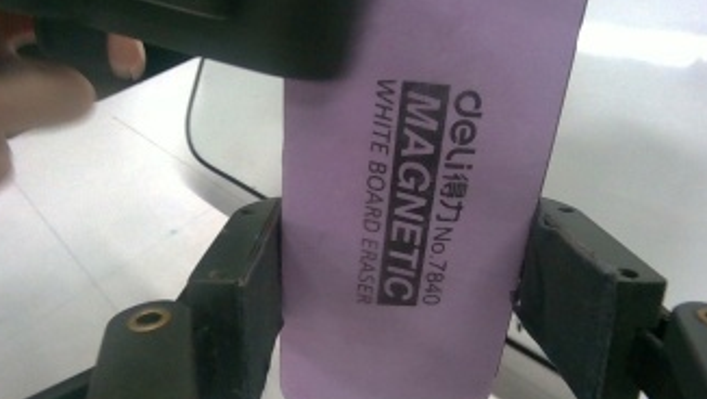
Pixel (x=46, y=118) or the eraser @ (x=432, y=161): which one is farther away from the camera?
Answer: Pixel (x=46, y=118)
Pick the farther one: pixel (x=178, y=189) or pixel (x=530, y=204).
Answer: Pixel (x=178, y=189)
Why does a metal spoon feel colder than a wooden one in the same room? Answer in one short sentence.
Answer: Metal conducts heat away from your hand faster than wood does.
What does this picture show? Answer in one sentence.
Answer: A purple Deli magnetic whiteboard eraser is held between the dark jaws of a gripper, with part of a person's hand at the upper left and a pale surface behind.
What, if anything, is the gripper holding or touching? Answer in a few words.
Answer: A purple whiteboard eraser
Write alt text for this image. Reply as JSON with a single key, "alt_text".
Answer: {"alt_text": "A purple magnetic whiteboard eraser with black printed text between two dark gripper jaws, with a person's fingers at the upper left."}
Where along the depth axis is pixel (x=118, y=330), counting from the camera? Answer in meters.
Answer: 0.065m
